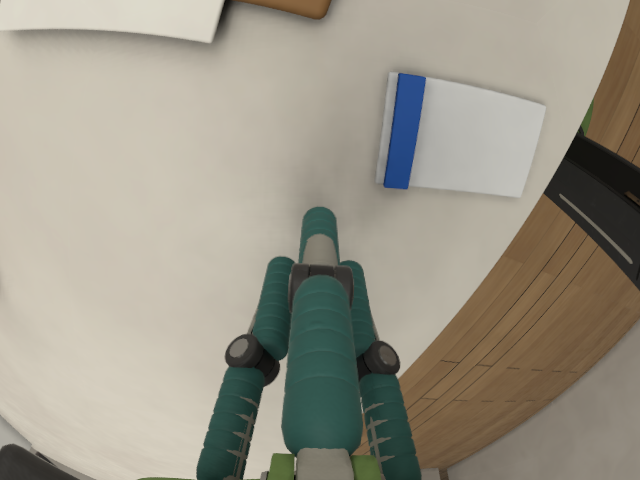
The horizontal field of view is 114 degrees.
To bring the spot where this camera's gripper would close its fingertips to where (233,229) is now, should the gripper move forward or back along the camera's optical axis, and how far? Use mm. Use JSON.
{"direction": "forward", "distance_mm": 38}

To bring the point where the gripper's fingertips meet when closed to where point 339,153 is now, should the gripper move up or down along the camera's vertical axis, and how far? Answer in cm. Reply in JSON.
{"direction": "up", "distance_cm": 5.3}

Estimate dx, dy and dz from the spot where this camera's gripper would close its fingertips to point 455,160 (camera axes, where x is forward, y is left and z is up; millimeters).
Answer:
(12, -67, 51)

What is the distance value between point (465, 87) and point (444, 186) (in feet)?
0.165

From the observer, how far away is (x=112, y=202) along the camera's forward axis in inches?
6.20

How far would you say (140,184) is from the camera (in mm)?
152

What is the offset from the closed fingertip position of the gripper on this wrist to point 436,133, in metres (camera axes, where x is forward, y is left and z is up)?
(0.005, -0.055, 0.062)

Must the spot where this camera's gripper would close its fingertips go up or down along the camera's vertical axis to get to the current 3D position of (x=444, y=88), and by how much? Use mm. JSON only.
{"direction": "up", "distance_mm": 80}

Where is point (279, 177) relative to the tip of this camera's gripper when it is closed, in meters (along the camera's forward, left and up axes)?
(0.021, 0.018, 0.043)

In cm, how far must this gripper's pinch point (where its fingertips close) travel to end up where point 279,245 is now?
4.9

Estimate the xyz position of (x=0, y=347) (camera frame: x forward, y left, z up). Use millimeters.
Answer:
(275, 456, -154)

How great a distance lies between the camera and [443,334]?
135.7cm

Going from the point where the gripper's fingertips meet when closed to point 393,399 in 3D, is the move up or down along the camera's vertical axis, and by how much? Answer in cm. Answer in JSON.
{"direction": "down", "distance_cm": 3.8}

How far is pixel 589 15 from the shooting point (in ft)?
0.308

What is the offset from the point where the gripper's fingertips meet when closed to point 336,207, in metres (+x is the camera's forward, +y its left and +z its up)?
(0.031, -0.010, 0.029)

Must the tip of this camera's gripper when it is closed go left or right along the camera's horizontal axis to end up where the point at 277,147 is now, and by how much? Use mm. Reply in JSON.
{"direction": "left", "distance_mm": 18}

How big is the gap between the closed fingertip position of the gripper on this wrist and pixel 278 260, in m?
0.018

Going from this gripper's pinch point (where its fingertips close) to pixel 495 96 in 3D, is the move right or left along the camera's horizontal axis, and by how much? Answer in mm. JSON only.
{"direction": "right", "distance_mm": 83}

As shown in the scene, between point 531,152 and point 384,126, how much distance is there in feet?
0.269

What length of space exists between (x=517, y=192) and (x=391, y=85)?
0.091 metres
